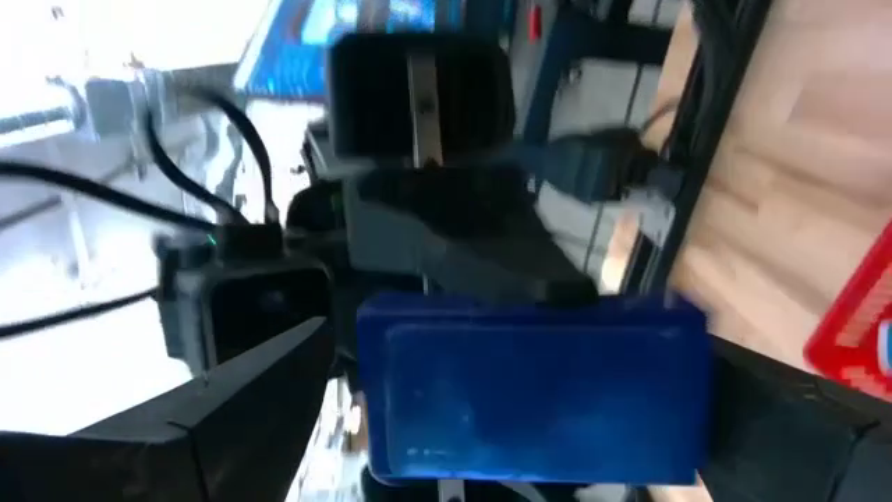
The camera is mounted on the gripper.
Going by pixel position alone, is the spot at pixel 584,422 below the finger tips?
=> Yes.
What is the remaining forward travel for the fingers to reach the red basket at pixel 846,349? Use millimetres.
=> 151 millimetres.
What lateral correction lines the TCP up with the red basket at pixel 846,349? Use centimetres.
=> Right: 24.2 centimetres.
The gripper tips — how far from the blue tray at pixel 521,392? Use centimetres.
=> 3.4 centimetres.
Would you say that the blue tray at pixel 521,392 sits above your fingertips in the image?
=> No.
